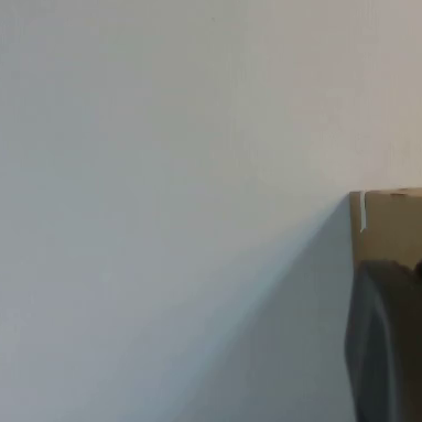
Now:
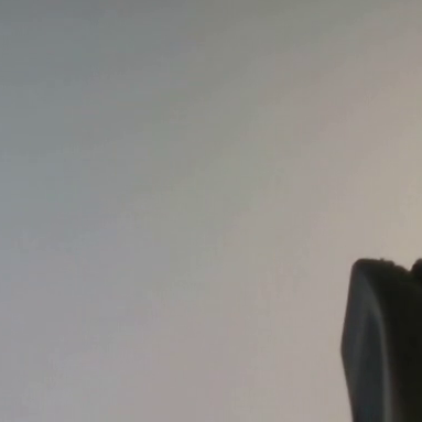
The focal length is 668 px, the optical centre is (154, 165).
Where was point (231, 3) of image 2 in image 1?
out of view
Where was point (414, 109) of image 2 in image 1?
out of view
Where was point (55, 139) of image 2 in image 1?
out of view
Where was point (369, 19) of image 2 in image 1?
out of view
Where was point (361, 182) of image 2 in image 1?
out of view
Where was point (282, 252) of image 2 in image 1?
out of view
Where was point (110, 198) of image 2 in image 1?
out of view
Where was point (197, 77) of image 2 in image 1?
out of view
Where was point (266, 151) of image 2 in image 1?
out of view
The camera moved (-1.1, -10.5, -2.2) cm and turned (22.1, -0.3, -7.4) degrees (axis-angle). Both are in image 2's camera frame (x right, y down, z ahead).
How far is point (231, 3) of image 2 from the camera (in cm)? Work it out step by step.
Same point in image 1: out of view, so can't triangulate
Depth ≈ 54.0 cm
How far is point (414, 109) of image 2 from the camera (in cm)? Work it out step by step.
Same point in image 1: out of view, so can't triangulate
Depth ≈ 54.5 cm
